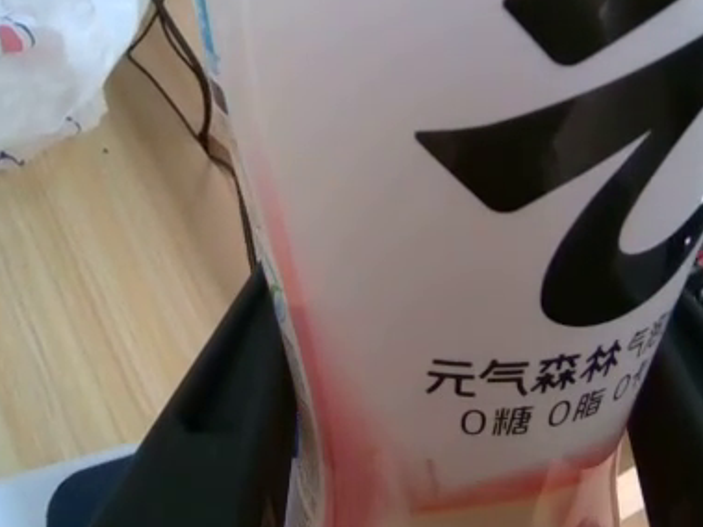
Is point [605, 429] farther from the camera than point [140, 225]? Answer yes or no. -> No.
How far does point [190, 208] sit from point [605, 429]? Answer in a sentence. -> It comes to 33.4 centimetres.
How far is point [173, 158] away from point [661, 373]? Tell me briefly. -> roughly 37.3 centimetres
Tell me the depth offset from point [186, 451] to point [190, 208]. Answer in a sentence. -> Point [190, 208] is 30.4 centimetres farther back.
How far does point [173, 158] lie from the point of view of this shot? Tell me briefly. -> 41.0 centimetres, roughly.
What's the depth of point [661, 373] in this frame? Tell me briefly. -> Approximately 8.4 centimetres.
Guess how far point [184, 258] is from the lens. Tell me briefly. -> Depth: 33.8 centimetres.
